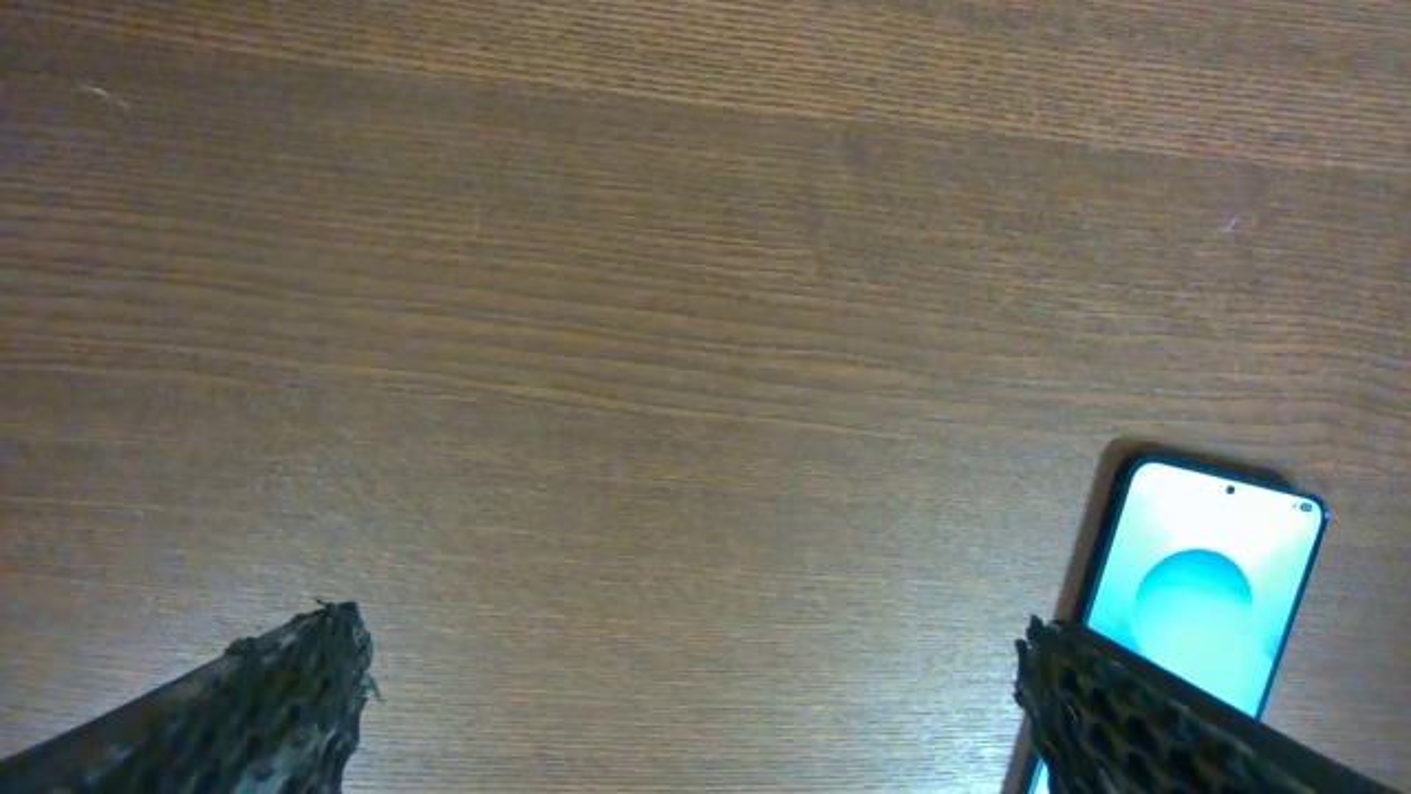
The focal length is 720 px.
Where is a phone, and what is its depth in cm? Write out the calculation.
Pixel: (1213, 532)
Opposite edges: (1097, 543), (1295, 609)
Span in the image = √((1295 - 1097)² + (609 - 543)²) = 209 px
Actual span ≈ 7.9 cm
Distance = focal length · actual span / span in the image = 720 · 7.9 / 209 = 27.2 cm
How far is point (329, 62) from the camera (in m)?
0.231
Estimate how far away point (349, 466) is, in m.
0.245
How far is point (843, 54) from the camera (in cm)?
23.9
